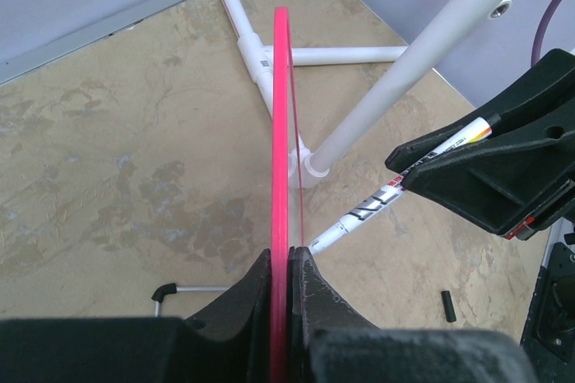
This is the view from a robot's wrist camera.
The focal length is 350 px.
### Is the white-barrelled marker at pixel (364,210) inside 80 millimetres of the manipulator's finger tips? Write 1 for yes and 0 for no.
1

